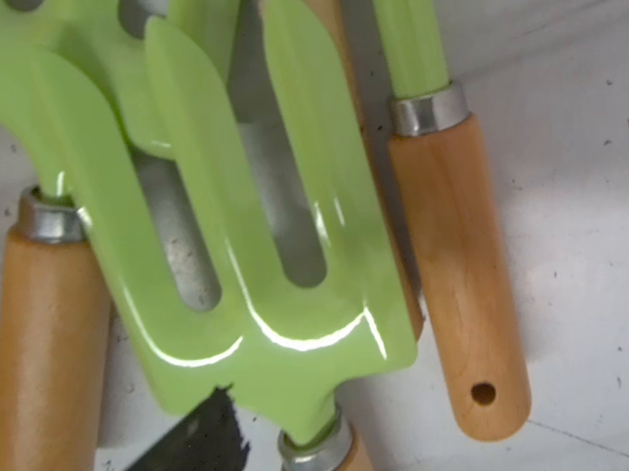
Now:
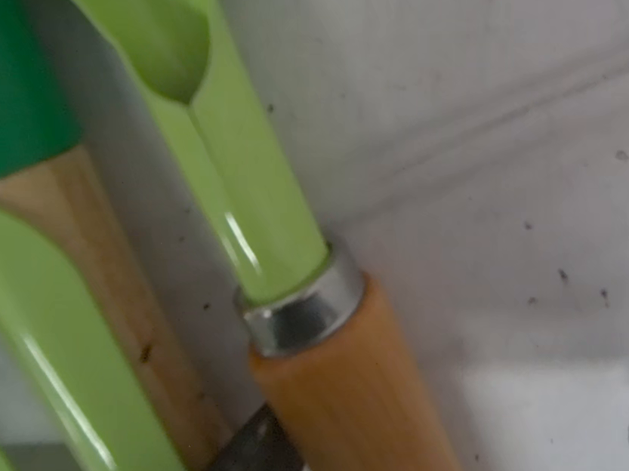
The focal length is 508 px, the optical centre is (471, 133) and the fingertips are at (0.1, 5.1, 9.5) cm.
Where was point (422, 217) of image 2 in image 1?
[539, 69]
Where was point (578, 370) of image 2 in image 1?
out of view
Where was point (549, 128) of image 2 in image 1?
out of view
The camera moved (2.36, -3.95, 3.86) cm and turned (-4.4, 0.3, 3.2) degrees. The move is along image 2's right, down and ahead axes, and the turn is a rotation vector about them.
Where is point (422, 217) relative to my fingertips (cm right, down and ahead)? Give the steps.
Same point in image 1: (539, 69)
Lens distortion: small
Corrected for the turn = (539, 69) rotated by (4.4, -0.3, -3.2) degrees = (532, 25)
Disparity in y = 25 − 217 = -192 px
Pixels from centre = 25 − 133 = -108 px
Depth = (focal length × move down − pixels from centre × move ahead) / disparity = (508 × (-3.95) − (-108) × 3.86) / (-192) = (-2006.6 − (-416.88)) / (-192) = -1589.72 / (-192) = 8.3 cm
Right of the camera = (x − centre x) × depth / focal length = (422 − 471) × 8.3 / 508 = -0.8 cm
Down from the camera = (y − centre y) × depth / focal length = (217 − 133) × 8.3 / 508 = 1.4 cm
From the fingertips = (right, down, depth) − fingertips = (-0.8, 1.4, 8.3) − (0.1, 5.1, 9.5) = (-0.9, -3.7, -1.2) cm
Would closing now pinch that exact spot? no
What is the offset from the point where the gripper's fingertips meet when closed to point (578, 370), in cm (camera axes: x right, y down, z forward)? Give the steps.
Same point in image 1: out of view, so can't triangulate
Depth ≈ 10.1 cm
Right of the camera ≈ 2.1 cm
Down from the camera ≈ 4.4 cm
From the fingertips = (right, down, depth) − fingertips = (2.1, 4.4, 10.1) − (0.1, 5.1, 9.5) = (2.0, -0.7, 0.6) cm
Would closing now pinch that exact spot? maybe
